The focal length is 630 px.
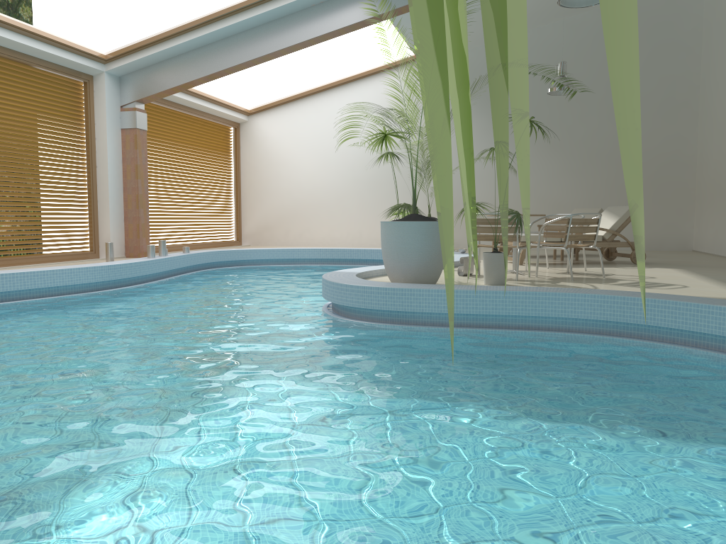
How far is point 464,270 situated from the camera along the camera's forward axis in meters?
7.33

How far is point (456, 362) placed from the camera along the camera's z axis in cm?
407

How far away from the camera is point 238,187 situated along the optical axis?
15.5 meters

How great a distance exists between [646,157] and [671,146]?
0.51 m

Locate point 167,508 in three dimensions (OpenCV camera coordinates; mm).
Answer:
(-625, 759, 2013)

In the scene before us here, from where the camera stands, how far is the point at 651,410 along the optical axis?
305 cm

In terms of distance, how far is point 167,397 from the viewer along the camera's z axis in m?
3.26

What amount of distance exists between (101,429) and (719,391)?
3133 millimetres

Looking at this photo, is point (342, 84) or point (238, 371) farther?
point (342, 84)

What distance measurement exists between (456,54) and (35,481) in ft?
8.16

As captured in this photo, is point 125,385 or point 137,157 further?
point 137,157

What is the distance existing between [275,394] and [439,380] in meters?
0.94

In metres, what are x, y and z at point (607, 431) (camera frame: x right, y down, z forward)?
(1.07, 0.70, 2.75)

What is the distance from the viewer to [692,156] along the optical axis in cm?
1290

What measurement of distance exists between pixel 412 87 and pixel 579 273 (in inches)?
134

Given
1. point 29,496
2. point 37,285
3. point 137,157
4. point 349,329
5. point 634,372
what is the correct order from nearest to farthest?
point 29,496, point 634,372, point 349,329, point 37,285, point 137,157

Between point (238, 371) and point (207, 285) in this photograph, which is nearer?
point (238, 371)

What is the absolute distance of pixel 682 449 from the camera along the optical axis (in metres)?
2.53

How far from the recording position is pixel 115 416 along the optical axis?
2.96 m

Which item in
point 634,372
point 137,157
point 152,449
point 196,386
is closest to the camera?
point 152,449

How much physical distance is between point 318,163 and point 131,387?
12.0 metres

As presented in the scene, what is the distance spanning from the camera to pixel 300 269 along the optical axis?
11.5 meters

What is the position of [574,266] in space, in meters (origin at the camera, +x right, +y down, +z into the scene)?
(2.97, -0.07, 8.81)
